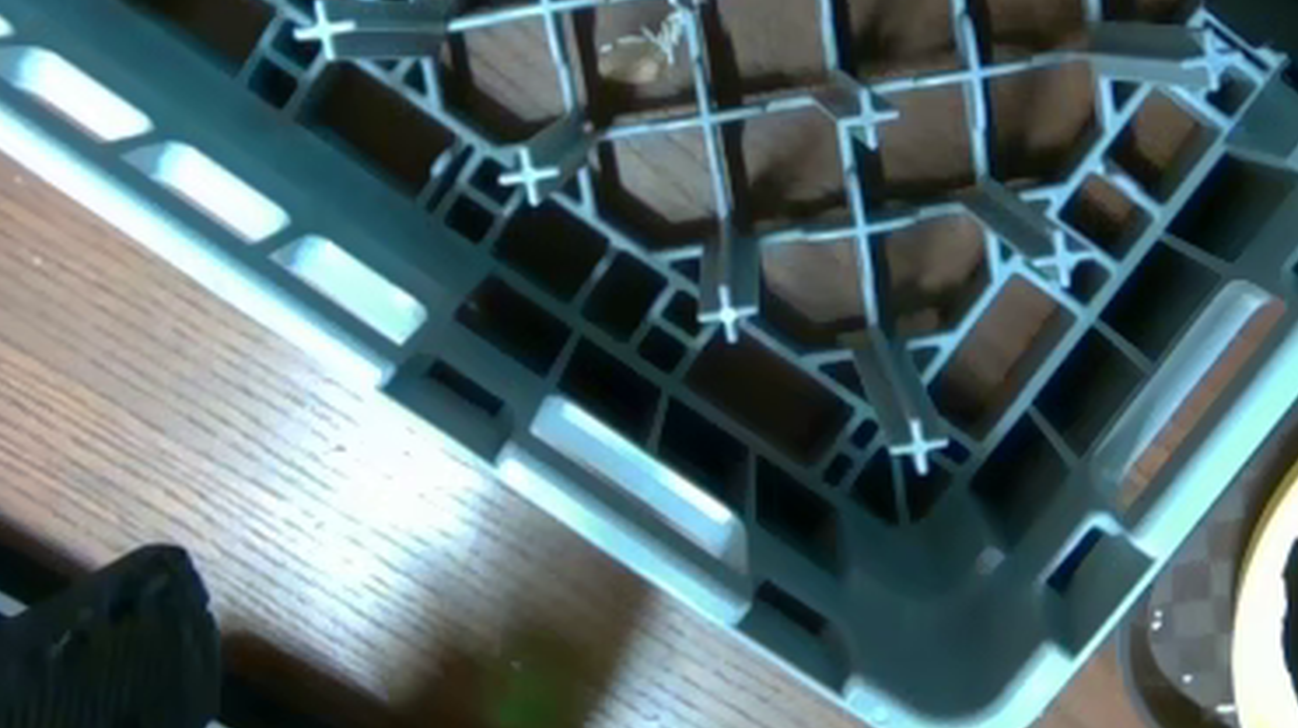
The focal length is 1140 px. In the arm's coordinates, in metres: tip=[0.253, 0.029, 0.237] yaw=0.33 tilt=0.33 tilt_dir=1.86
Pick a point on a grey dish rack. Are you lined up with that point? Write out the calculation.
Grey dish rack: at (1009, 376)
Going straight down, the gripper lands at: (718, 208)
Error right in the image ≈ 0.088 m
Error up in the image ≈ -0.050 m
Image right, in the arm's axes = (cos(yaw), sin(yaw)) = (cos(0.33), sin(0.33)) = (0.946, 0.324)
Image up, in the arm's axes = (-sin(yaw), cos(yaw)) = (-0.324, 0.946)
Move = error right × image right + error up × image up = 0.088 × (0.946, 0.324) + (-0.050) × (-0.324, 0.946) = (0.099, -0.019) m
New position = tip + move = (0.253, 0.029) + (0.099, -0.019) = (0.352, 0.010) m
Distance to move = √(0.099² + (-0.019)²) = 0.101 m
Lined up (within 0.02 m)? 0.101 ≥ 0.02, so no
